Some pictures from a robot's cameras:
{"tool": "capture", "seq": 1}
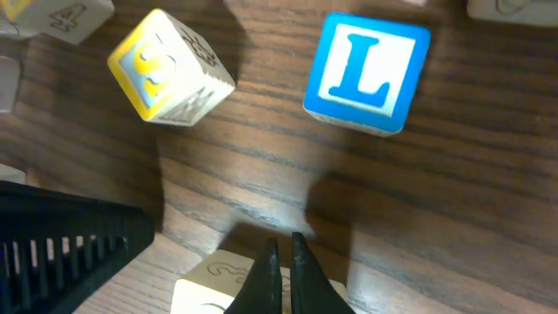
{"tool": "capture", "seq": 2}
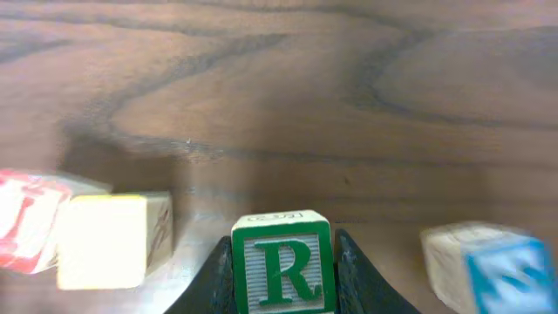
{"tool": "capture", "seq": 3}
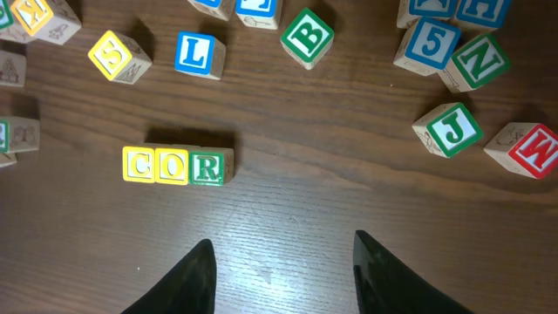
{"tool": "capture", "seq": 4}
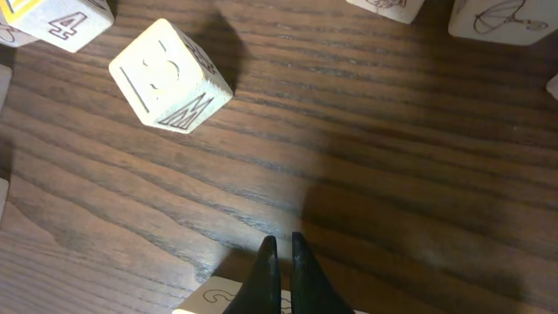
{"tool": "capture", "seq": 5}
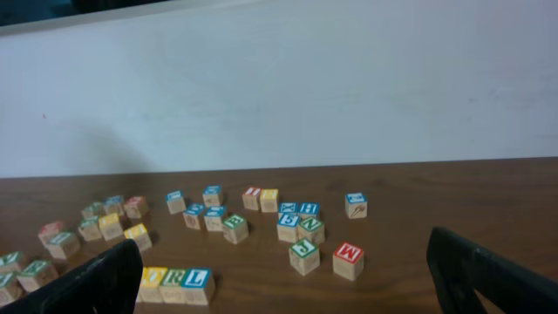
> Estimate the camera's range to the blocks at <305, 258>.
I'd say 36 centimetres.
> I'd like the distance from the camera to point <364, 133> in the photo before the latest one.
12 centimetres.
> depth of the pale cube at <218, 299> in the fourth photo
Its depth is about 11 centimetres.
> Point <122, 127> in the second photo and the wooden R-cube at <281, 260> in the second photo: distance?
Approximately 11 centimetres.
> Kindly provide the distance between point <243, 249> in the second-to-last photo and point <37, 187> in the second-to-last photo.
They're about 12 centimetres apart.
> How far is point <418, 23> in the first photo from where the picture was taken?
I'd estimate 11 centimetres.
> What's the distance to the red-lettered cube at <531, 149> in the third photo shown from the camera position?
I'd estimate 20 centimetres.
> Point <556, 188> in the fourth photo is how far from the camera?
Somewhere near 10 centimetres.
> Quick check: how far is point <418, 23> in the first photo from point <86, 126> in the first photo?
Around 16 centimetres.
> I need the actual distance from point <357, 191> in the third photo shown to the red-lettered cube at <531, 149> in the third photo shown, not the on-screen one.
I get 13 centimetres.
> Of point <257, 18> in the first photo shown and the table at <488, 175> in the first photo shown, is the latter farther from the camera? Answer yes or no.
no
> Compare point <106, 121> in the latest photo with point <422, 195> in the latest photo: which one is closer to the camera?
Closer: point <422, 195> in the latest photo
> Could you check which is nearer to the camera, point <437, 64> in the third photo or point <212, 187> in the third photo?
Going with point <437, 64> in the third photo.
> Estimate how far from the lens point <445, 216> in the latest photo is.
Around 45 centimetres.
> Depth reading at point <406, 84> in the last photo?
It's roughly 55 centimetres from the lens.
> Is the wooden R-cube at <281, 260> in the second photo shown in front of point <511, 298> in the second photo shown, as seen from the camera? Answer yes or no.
yes
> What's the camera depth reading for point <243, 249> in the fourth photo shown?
Looks like 12 centimetres.
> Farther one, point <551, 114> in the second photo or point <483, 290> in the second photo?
Point <551, 114> in the second photo is deeper.
